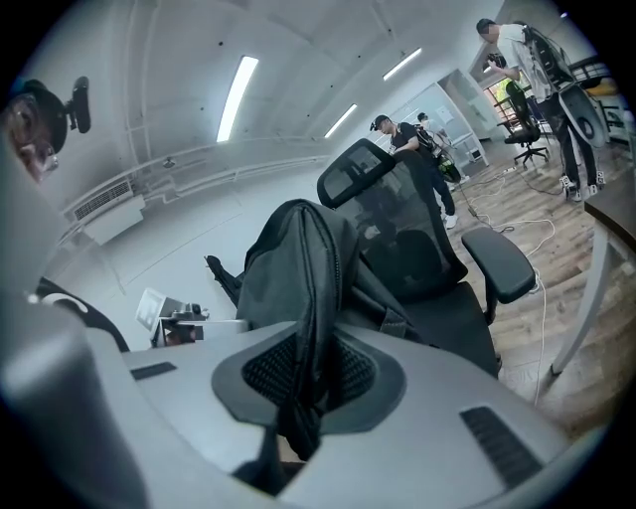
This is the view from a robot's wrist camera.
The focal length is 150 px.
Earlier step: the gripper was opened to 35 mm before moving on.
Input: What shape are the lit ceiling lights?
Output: They are long, narrow strips.
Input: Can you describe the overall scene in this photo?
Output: This is a fisheye view of a bright indoor workspace with white walls, a wood-look floor and long ceiling lights. A dark bag and a black mesh office chair are near the middle, with a grey device in the foreground. Several people are standing in the background, and cables run across the floor.
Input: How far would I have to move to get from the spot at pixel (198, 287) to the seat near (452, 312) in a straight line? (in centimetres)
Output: 293
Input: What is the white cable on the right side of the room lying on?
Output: The wood-look floor
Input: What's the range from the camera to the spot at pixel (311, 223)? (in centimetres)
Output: 11
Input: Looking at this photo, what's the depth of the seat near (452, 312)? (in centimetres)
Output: 43
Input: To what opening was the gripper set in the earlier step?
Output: The gripper was opened to 35 mm.
